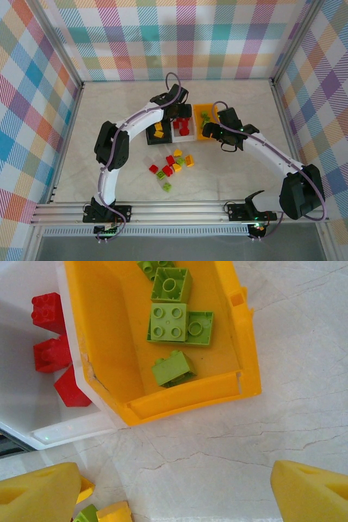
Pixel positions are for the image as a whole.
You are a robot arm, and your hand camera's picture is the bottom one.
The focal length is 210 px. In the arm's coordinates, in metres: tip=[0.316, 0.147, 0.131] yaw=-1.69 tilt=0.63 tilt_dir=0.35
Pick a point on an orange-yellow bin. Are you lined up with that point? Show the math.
Orange-yellow bin: pixel (185, 399)
Where the gripper would land if it went straight down: (214, 439)
Error right in the image ≈ -0.016 m
Error up in the image ≈ 0.036 m
Image right, in the arm's axes = (cos(yaw), sin(yaw)) = (cos(-1.69), sin(-1.69)) = (-0.119, -0.993)
Image up, in the arm's axes = (-sin(yaw), cos(yaw)) = (0.993, -0.119)
Move = error right × image right + error up × image up = -0.016 × (-0.119, -0.993) + 0.036 × (0.993, -0.119) = (0.038, 0.012) m
Goal = tip + move = (0.316, 0.147) + (0.038, 0.012) = (0.354, 0.159) m
Distance to move = √(0.038² + 0.012²) = 0.040 m
Lined up (within 0.02 m)? 0.040 ≥ 0.02, so no
